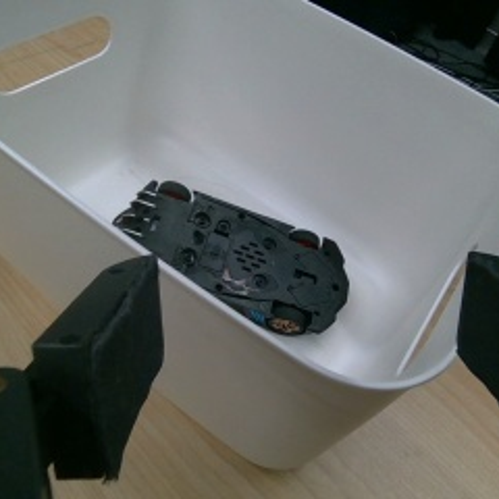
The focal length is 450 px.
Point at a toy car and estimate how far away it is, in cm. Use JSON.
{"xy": [242, 254], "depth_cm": 28.7}
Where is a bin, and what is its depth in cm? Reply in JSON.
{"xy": [497, 134], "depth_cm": 23.0}
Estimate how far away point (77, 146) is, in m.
0.315
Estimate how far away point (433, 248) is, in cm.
28.6
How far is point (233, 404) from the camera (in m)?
0.185
